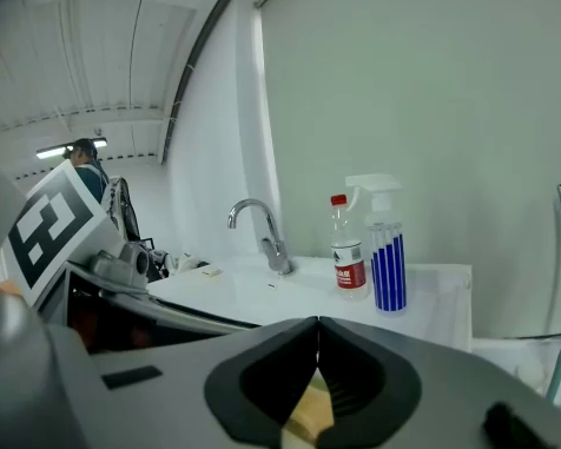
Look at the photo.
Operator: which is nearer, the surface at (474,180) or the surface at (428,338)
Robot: The surface at (428,338) is the nearer one.
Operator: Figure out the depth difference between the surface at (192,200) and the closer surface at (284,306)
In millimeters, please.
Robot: By about 1334 mm.
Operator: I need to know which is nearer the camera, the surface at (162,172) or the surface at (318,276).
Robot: The nearer one is the surface at (318,276).
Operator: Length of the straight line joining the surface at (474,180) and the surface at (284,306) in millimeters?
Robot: 651 mm
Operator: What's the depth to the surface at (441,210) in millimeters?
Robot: It's roughly 377 mm from the lens.
